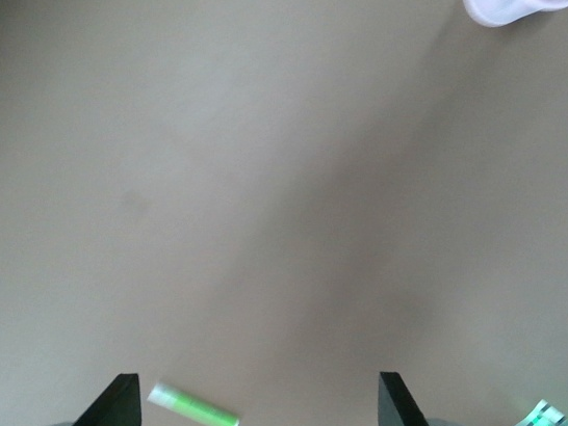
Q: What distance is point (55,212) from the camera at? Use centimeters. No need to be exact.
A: Estimated at 49 centimeters.
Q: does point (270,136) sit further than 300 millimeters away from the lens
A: yes
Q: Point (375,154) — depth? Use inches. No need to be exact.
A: 19 inches from the camera.
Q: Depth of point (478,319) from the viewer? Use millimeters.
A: Close to 547 millimeters.
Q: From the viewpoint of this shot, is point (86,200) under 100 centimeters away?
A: yes
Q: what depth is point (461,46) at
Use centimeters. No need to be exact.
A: Depth: 47 centimeters.
